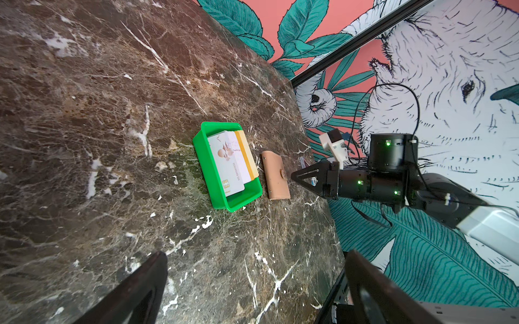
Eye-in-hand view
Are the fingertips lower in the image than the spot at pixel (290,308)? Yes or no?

no

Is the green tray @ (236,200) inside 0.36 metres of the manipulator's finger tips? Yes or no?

yes

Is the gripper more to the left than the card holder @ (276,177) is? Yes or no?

yes

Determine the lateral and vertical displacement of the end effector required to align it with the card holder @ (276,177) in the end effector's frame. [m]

0.057 to the right, 0.144 down

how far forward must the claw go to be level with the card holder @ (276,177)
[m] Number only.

0.298

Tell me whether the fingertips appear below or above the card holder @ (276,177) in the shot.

below

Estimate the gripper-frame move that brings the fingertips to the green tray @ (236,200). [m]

0.025 to the left, 0.106 down, 0.175 forward

